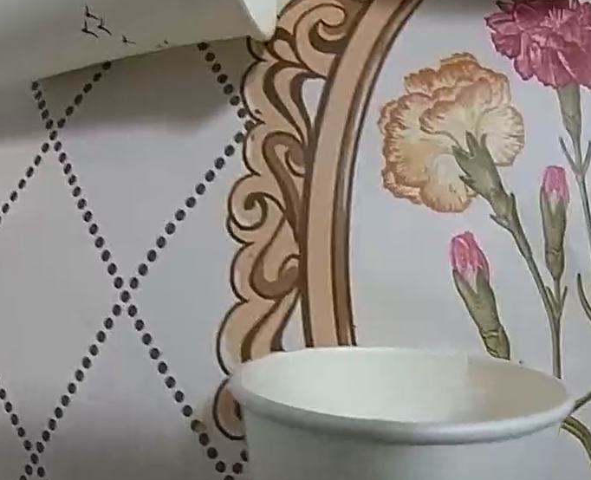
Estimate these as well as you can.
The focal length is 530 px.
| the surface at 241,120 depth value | 16.5 centimetres |
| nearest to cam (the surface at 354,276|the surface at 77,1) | The surface at 77,1 |
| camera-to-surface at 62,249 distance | 16.3 centimetres |
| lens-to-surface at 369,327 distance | 15.2 centimetres |
